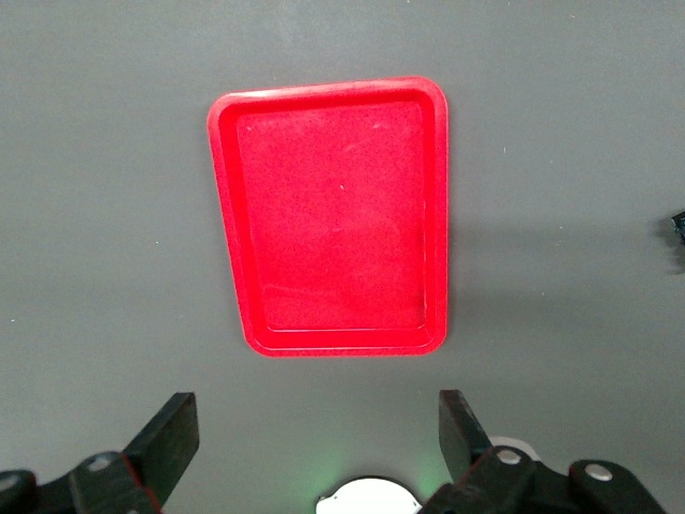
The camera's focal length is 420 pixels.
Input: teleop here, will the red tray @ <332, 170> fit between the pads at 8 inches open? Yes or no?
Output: no
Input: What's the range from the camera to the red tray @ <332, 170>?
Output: It's roughly 19.5 inches from the lens.
